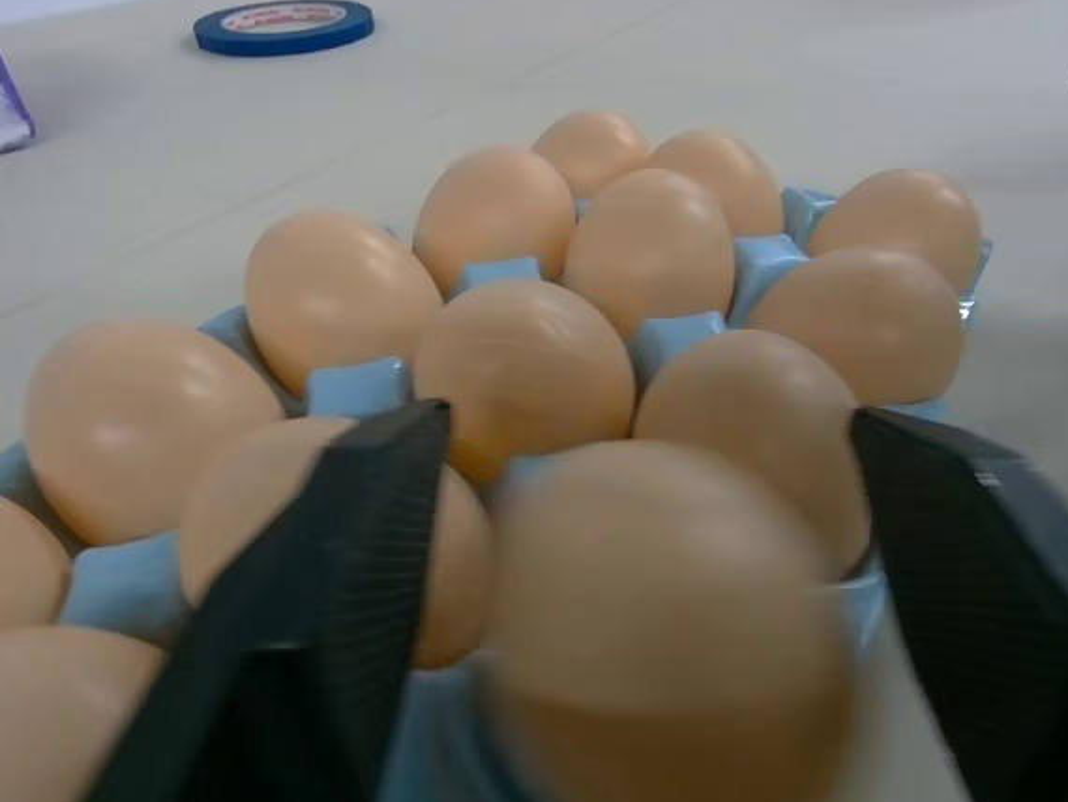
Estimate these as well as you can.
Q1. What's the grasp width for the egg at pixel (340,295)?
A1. 4.0 cm

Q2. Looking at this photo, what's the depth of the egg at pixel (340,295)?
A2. 16.1 cm

